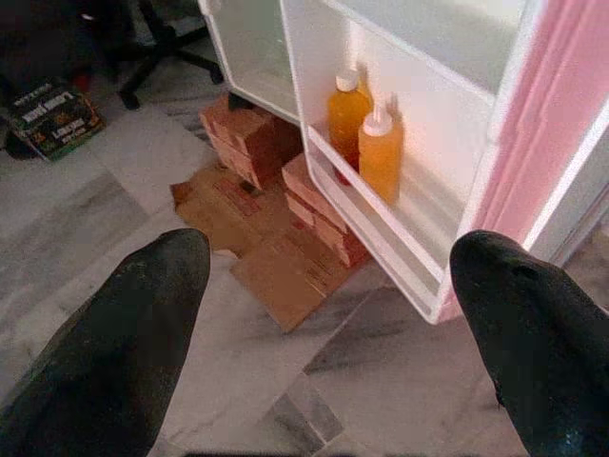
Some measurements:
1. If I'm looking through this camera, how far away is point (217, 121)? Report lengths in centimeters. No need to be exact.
99 cm
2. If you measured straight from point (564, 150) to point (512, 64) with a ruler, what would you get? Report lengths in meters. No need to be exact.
0.10 m
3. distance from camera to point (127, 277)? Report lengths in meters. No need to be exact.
0.07 m
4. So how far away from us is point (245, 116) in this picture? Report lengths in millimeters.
979 mm
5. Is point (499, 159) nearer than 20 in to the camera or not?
Yes
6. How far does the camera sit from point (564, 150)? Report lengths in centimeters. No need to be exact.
28 cm
